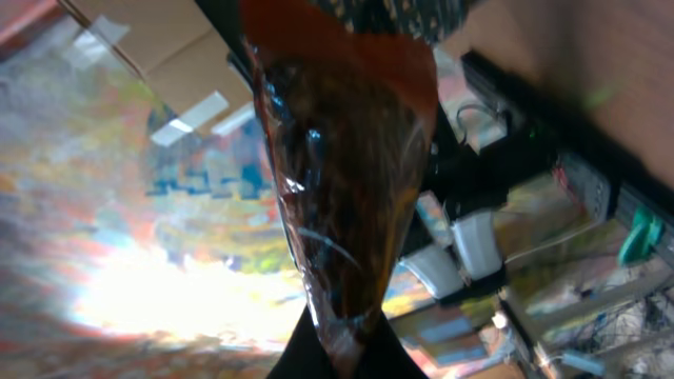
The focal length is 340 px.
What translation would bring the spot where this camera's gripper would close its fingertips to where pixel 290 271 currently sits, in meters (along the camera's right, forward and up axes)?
(-0.187, 1.366, -0.321)

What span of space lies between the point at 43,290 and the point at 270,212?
86.1 centimetres

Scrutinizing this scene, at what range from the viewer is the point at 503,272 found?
535mm

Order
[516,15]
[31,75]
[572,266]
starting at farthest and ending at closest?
[572,266] > [31,75] > [516,15]

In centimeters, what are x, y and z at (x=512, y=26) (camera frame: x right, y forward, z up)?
(20.0, 37.9, 18.0)

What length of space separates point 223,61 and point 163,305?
1.114 metres

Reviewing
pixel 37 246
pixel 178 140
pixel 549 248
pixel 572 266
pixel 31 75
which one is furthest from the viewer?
pixel 572 266

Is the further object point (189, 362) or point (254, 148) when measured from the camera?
point (189, 362)

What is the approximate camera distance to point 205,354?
6.024ft

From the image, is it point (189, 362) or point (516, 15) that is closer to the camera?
point (516, 15)

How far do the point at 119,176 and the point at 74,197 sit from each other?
15.3cm

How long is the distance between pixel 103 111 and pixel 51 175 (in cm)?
26.6

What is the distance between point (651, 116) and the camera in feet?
0.852

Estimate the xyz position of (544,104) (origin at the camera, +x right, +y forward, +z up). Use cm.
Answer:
(24.3, 39.0, 9.6)

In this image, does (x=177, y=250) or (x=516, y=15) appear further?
(x=177, y=250)

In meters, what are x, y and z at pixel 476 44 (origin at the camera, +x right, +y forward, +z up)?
(0.206, 0.490, 0.207)

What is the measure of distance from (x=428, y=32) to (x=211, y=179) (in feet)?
2.724

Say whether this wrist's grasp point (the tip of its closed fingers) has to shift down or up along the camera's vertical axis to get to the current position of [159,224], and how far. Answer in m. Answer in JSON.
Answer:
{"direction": "down", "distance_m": 0.087}

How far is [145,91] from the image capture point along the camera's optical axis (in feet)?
2.684

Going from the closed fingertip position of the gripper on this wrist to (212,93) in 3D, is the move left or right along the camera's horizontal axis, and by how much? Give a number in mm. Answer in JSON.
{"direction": "left", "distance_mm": 305}

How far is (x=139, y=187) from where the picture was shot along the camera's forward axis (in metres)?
1.007

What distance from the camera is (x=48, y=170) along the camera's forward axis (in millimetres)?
902

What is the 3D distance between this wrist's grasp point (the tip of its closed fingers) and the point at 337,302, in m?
0.033

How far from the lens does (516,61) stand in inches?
16.09

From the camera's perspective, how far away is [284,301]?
1.622 metres

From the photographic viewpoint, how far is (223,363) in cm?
196.6

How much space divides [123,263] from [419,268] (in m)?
1.155
